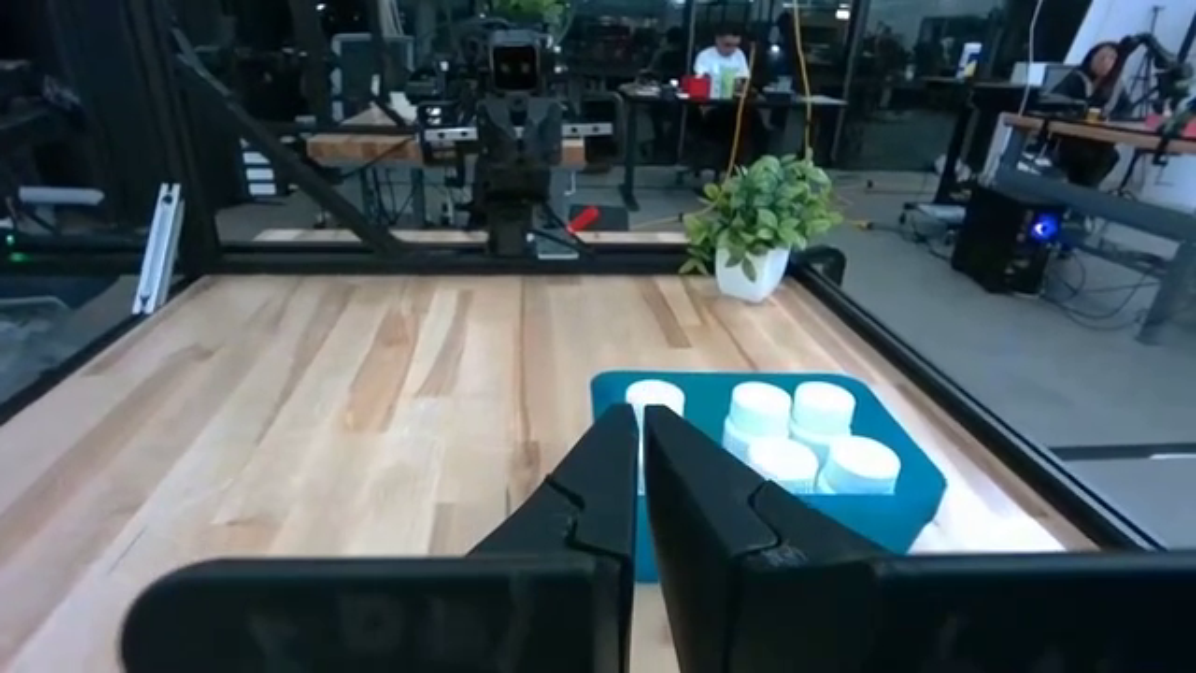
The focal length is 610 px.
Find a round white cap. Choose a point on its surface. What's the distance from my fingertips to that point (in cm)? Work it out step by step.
Where the fingertips would meet: at (654, 435), depth ≈ 10.9 cm
Round white cap: at (761, 402), depth ≈ 37.6 cm
Ahead = object depth - fingertip depth = 37.6 - 10.9 = 26.7 cm
Right of the fingertips ≈ 9.2 cm
Down from the fingertips ≈ 2.6 cm
Distance = sqrt(ahead^2 + right^2 + down^2) = sqrt(26.7^2 + 9.2^2 + 2.6^2) = 28.4 cm
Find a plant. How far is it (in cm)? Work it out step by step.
Position in the image: (770, 212)
Opposite edges: (726, 180), (771, 249)
Apparent size = sqrt((771 - 726)^2 + (249 - 180)^2) = 82 px
Physical size ≈ 9.4 cm
Distance from the camera = focal length * physical size / apparent size = 610 * 9.4 / 82 = 69.9 cm
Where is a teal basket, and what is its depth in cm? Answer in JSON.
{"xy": [886, 516], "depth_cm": 31.9}
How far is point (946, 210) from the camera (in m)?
3.869
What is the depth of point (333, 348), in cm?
56.8
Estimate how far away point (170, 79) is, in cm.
63.0
